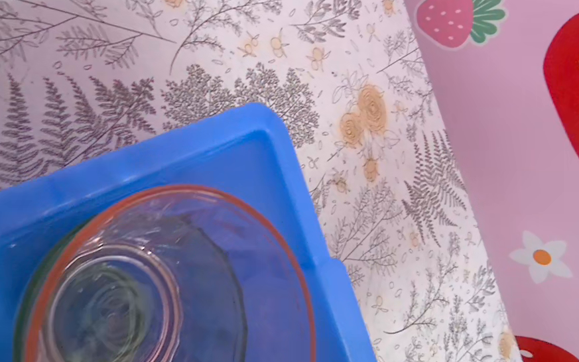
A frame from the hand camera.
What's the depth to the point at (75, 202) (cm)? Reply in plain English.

Looks like 13.6 centimeters.

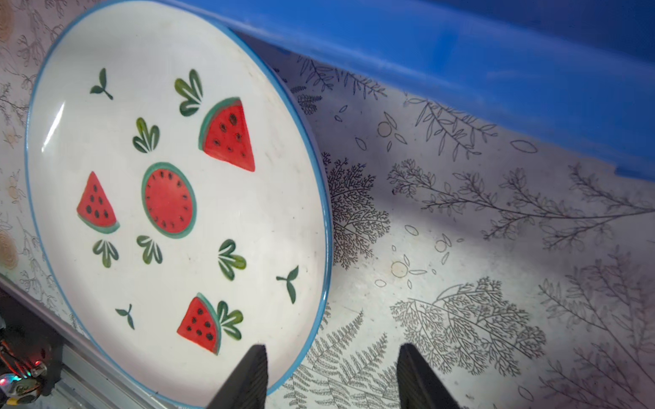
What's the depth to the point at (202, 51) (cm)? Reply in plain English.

Looks like 13.3 centimeters.

